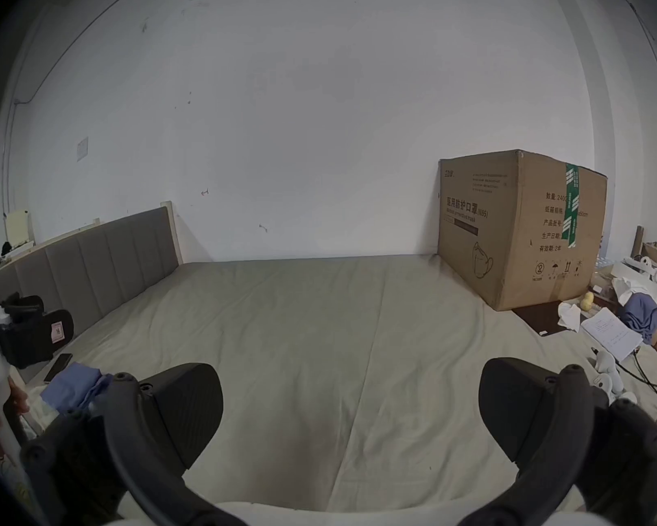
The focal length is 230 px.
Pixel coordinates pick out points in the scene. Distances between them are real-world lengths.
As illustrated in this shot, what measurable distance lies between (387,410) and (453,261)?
0.805 m

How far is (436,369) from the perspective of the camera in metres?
0.430

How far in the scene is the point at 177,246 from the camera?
4.022 ft

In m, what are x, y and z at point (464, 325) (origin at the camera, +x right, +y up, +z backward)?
(0.372, -0.177, -0.552)

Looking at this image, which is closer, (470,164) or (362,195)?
(470,164)

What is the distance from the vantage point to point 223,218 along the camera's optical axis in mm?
1178

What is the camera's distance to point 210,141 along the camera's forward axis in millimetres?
1034

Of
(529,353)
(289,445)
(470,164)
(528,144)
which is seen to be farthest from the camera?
(528,144)

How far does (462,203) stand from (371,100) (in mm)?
650

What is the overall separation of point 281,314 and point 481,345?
0.565 metres

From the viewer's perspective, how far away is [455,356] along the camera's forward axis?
45.4cm

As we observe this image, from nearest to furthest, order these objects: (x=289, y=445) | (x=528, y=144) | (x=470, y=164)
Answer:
(x=289, y=445)
(x=470, y=164)
(x=528, y=144)

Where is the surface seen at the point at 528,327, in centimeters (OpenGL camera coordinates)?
(56.3, -19.4, -47.7)

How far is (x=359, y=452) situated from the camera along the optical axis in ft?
0.925

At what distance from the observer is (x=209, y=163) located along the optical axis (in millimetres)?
1075

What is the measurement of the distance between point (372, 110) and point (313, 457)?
4.094ft

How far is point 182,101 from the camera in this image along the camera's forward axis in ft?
3.107

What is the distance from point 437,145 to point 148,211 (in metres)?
1.527

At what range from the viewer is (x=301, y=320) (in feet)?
2.161

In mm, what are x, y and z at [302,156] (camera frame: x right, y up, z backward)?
(-133, 513, -1049)

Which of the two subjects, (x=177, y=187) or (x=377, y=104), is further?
(x=177, y=187)

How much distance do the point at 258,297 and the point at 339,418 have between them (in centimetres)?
54.8

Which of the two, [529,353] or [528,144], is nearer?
[529,353]
